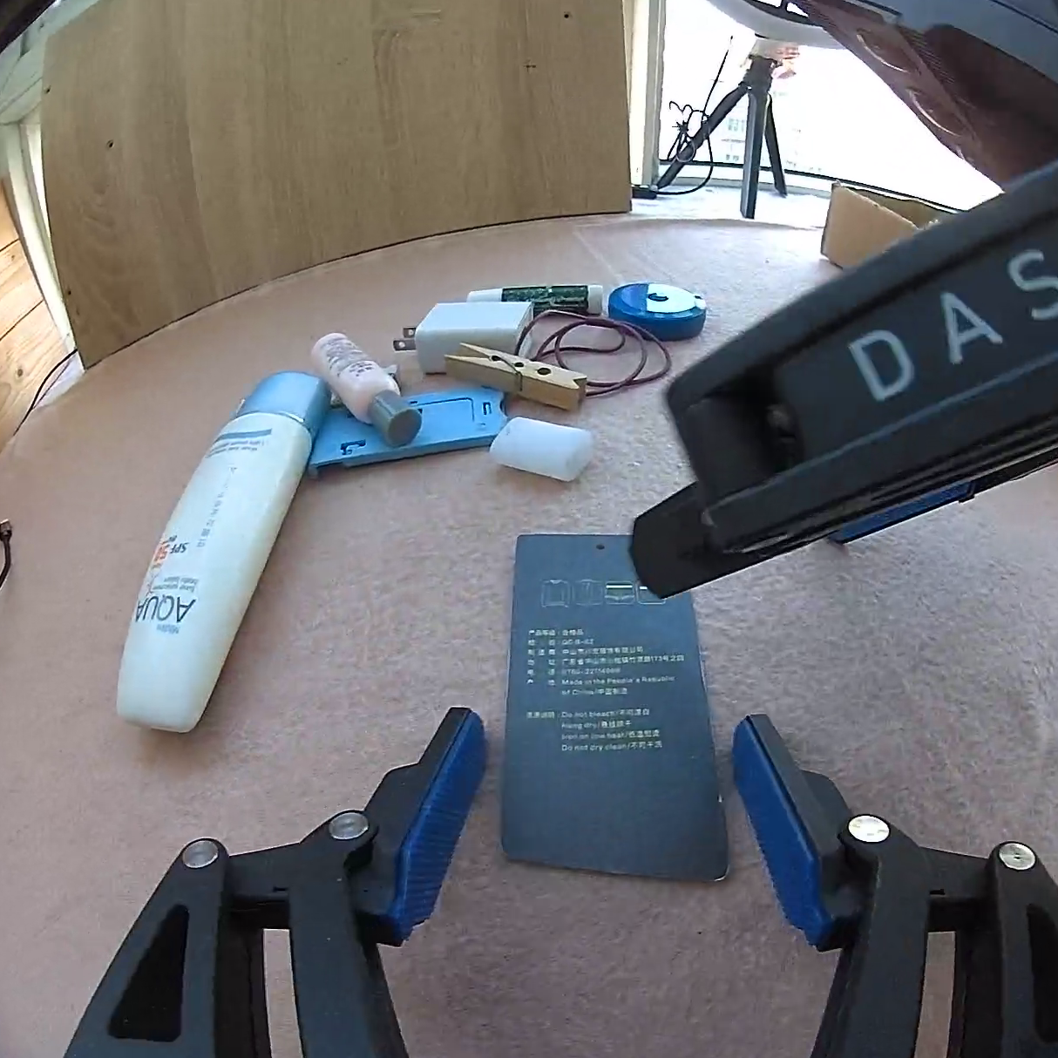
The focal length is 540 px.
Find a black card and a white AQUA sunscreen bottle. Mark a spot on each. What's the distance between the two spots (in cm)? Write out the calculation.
Black card: at (607, 727), depth ≈ 12.5 cm
White AQUA sunscreen bottle: at (220, 534), depth ≈ 13.0 cm
Difference in the image plane ≈ 12.6 cm
Depth difference = 13.0 − 12.5 = 0.5 cm
Straight-line distance = √(difference in the image plane² + depth difference²) = √(12.6² + 0.5²) = 12.6 cm
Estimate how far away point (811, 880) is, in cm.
6.6
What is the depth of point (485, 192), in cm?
35.8
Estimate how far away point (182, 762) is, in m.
0.111
